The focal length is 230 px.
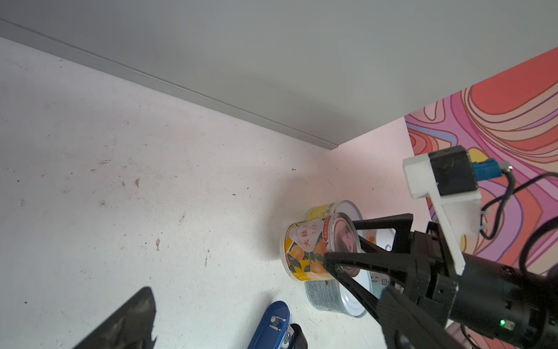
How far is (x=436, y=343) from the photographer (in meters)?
0.069

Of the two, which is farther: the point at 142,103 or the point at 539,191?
the point at 539,191

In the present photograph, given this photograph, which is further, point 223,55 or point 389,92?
point 389,92

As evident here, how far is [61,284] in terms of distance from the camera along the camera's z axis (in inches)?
7.18

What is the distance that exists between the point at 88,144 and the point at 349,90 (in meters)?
0.300

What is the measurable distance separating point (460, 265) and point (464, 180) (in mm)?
64

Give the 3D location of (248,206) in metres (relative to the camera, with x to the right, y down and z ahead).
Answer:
(-0.043, 0.041, 0.317)

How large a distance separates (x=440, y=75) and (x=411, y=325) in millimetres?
301

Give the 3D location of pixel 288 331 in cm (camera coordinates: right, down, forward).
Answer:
(1.1, 17.8, 28.6)

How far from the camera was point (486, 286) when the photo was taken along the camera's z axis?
194 millimetres

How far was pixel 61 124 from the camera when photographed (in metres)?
0.205

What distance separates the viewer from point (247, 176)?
32.9cm

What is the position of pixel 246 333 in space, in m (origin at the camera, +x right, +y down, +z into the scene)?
(-0.039, 0.174, 0.273)

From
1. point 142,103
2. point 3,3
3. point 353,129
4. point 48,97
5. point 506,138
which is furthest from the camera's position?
point 506,138

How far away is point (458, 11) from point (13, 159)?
398mm

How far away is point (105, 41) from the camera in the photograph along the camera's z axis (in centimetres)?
20.8

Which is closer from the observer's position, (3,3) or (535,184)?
(3,3)

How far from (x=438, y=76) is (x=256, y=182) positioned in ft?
0.856

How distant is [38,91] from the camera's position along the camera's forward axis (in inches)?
7.85

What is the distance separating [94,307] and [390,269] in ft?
0.834

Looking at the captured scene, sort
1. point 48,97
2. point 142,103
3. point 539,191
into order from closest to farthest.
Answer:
point 48,97 < point 142,103 < point 539,191

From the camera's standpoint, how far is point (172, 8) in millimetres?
183

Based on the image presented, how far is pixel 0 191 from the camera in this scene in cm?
17.1
